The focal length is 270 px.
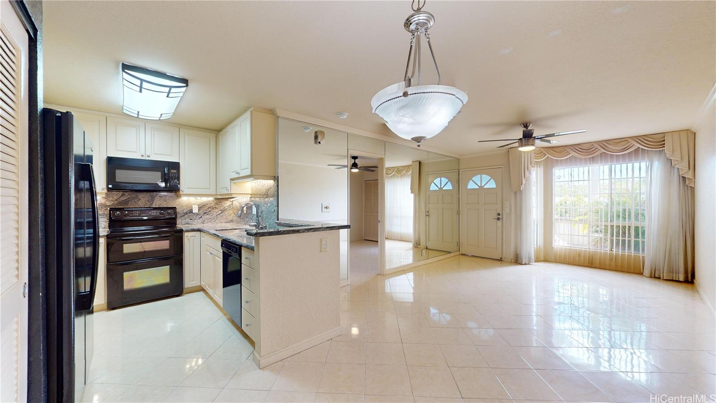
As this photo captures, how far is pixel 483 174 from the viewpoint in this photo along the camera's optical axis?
604 centimetres

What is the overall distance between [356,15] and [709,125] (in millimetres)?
4351

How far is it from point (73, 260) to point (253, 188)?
2.68m

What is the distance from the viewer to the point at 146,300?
3.23m

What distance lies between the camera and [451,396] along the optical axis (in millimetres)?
1742

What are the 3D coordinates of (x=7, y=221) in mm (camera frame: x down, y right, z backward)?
(67, -1166, -883)

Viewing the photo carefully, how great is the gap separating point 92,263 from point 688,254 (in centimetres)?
728

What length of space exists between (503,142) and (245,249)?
4.89 m

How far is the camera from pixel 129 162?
3350 mm

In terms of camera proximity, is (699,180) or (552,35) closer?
(552,35)

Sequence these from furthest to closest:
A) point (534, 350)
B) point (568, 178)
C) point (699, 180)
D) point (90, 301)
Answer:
point (568, 178) > point (699, 180) > point (534, 350) > point (90, 301)

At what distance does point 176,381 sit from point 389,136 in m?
3.95

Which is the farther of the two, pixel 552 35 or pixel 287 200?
pixel 287 200

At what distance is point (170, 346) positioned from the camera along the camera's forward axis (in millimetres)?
2307

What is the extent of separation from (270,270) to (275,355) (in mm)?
678

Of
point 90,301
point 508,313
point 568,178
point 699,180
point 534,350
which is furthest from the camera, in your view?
point 568,178

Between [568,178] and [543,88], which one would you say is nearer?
[543,88]

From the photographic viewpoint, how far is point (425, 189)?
5.89 m

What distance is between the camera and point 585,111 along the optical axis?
3254 mm

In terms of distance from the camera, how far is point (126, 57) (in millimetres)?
2012

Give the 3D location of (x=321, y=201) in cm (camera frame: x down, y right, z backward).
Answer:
(0, -50, -367)

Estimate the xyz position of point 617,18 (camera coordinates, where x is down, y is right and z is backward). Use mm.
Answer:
(-1114, 1579, -1617)

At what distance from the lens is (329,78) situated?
241 cm
